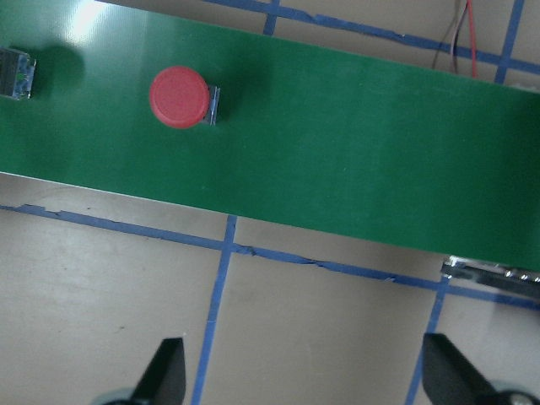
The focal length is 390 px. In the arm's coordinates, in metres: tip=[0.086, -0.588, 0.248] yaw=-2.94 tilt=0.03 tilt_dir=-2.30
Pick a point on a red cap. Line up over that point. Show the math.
Red cap: at (179, 90)
Where the gripper would land: (278, 239)
Error right in the picture ≈ -0.072 m
Error up in the picture ≈ 0.128 m
Picture right, in the arm's axes = (cos(yaw), sin(yaw)) = (cos(-2.94), sin(-2.94)) = (-0.980, -0.200)
Picture up, in the arm's axes = (-sin(yaw), cos(yaw)) = (0.200, -0.980)
Move = error right · picture right + error up · picture up = -0.072 · (-0.980, -0.200) + 0.128 · (0.200, -0.980) = (0.096, -0.111) m
Target = tip + move = (0.086, -0.588) + (0.096, -0.111) = (0.182, -0.699) m
Length of the move = √(0.096² + (-0.111)²) = 0.147 m
Lined up before moving (within 0.02 m)? 0.147 ≥ 0.02, so no
